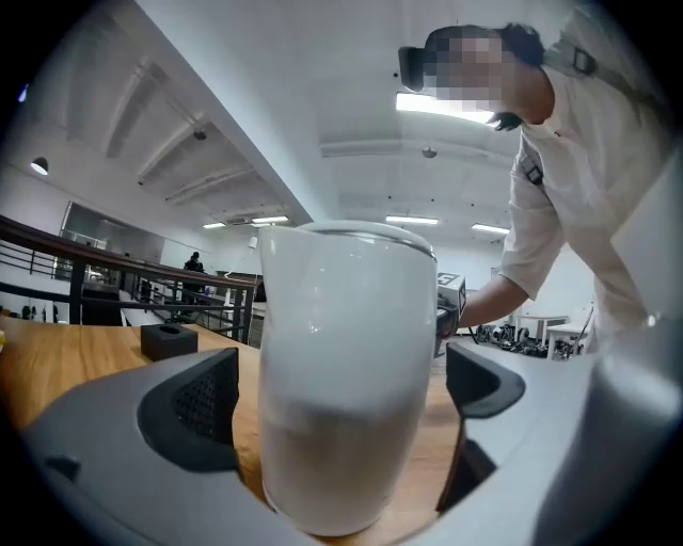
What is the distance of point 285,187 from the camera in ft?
5.787

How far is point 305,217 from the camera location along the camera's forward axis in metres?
2.540

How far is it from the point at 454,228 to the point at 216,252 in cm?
921.7

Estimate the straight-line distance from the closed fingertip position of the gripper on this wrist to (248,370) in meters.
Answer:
0.428

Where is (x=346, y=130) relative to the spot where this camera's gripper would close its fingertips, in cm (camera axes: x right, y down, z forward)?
(2.0, -251.4, 213.4)

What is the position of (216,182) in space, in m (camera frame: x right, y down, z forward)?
(-3.345, -2.356, 3.215)

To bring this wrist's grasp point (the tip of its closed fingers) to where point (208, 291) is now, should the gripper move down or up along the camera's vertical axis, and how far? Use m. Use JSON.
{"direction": "down", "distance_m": 0.223}

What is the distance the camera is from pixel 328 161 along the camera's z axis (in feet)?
9.556

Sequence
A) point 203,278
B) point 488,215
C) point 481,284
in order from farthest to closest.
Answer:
1. point 481,284
2. point 488,215
3. point 203,278

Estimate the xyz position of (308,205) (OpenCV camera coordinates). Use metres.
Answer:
(-0.564, -1.074, 2.404)

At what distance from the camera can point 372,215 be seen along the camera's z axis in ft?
15.694

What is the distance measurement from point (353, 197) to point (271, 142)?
295.2 centimetres

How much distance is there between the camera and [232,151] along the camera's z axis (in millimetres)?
2558

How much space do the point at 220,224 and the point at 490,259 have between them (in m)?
9.612

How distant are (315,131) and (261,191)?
7.885 feet

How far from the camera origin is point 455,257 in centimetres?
466.7

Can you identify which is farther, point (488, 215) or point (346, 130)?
point (488, 215)

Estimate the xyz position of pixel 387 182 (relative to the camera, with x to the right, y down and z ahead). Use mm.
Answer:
(988, -2068, 3342)

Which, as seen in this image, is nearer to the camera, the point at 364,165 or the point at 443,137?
the point at 443,137

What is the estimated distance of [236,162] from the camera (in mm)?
2876

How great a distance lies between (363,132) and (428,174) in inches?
63.07

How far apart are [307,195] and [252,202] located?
3148 mm

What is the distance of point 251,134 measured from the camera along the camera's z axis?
1042mm

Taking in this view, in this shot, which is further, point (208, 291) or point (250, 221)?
point (250, 221)

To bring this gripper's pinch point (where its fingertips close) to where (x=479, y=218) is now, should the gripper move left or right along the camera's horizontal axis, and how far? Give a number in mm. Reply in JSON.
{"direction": "right", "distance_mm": 3995}

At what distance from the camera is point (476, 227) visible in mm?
3381

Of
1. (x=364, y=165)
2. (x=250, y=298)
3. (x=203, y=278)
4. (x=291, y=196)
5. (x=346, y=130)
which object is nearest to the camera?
(x=203, y=278)
